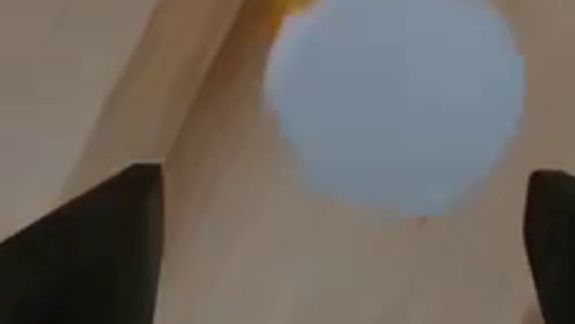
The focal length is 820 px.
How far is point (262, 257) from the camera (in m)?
0.162
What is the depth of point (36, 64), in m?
0.150
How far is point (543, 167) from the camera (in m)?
0.163
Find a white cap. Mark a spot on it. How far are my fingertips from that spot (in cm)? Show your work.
Where the fingertips would meet: pixel (363, 216), depth: about 11.0 cm
White cap: pixel (395, 74), depth: about 8.5 cm
Forward = object depth - fingertip depth = 8.5 - 11.0 = -2.5 cm
Right of the fingertips: about 0.1 cm
Down from the fingertips: about -1.9 cm
Total distance = sqrt(forward^2 + right^2 + down^2) = sqrt((-2.5)^2 + 0.1^2 + (-1.9)^2) = 3.1 cm
